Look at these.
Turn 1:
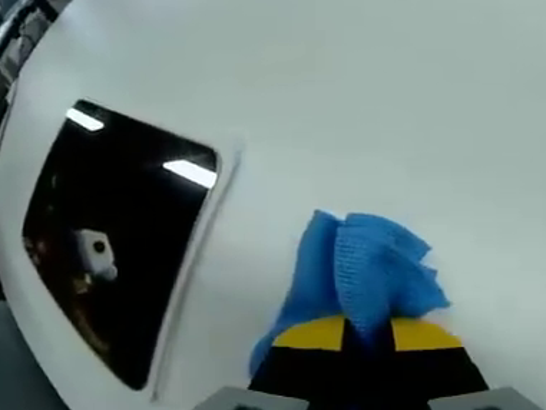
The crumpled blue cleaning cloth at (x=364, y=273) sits 3.9 inches from the camera.
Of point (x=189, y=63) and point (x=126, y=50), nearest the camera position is point (x=189, y=63).
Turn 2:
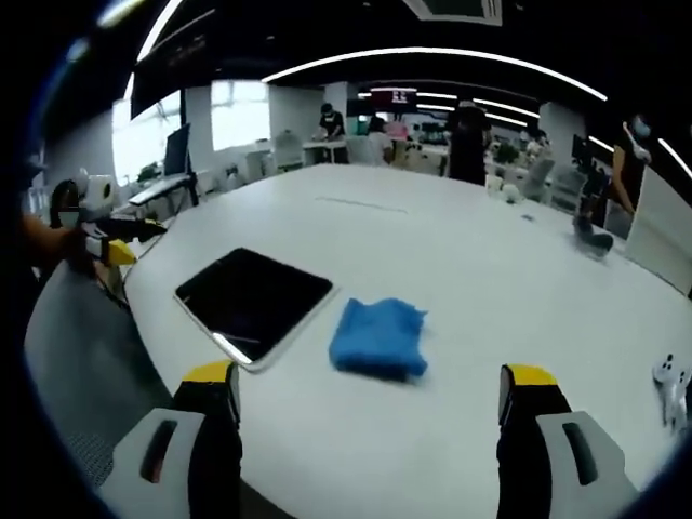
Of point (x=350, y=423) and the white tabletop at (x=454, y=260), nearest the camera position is point (x=350, y=423).
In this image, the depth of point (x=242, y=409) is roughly 6.2 inches.
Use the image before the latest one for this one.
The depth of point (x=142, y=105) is 8.5 inches.
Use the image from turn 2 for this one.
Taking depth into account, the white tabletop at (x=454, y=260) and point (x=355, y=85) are 280.7 inches apart.
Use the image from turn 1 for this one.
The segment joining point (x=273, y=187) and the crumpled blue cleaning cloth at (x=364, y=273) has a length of 2.9 inches.
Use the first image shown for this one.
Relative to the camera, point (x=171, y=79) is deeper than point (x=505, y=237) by 4.1 inches.
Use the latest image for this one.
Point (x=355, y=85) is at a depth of 204.7 inches.
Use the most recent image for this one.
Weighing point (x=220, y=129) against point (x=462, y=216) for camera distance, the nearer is point (x=462, y=216).
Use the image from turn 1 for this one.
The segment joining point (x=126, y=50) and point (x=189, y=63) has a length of 4.4 inches.
